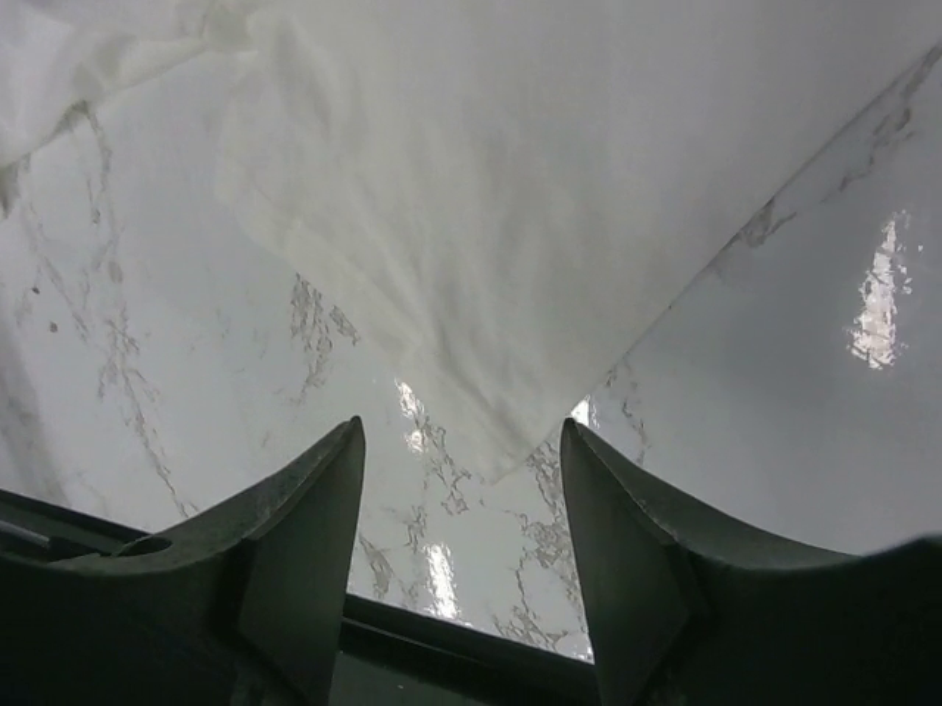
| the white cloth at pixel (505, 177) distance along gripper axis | 8.0 centimeters. |
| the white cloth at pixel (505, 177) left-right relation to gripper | Right. |
